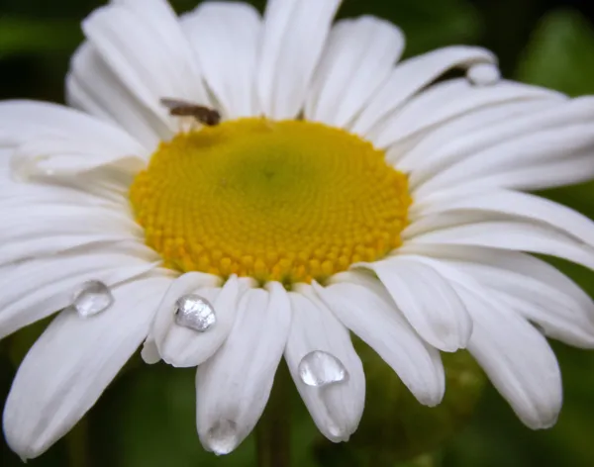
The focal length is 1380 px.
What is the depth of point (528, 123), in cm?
11.3
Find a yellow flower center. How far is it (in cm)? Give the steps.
Position in the image: (270, 201)
Edges: (130, 197), (409, 203)
Size in the image = sqrt((409 - 130)^2 + (203 - 197)^2) = 279 px
Physical size ≈ 2.3 cm
Depth = focal length * physical size / size in the image = 1380 * 2.3 / 279 = 11.4 cm
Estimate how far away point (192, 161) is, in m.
0.117
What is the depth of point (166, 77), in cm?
12.3
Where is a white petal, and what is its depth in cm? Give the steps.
Position in the image: (448, 106)
Edges: (367, 136), (557, 94)
Size in the image = sqrt((557 - 367)^2 + (136 - 94)^2) = 195 px
Physical size ≈ 1.7 cm
Depth = focal length * physical size / size in the image = 1380 * 1.7 / 195 = 12.0 cm
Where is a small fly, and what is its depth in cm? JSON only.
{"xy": [192, 111], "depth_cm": 11.9}
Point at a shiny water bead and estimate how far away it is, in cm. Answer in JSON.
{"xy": [321, 369], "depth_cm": 9.5}
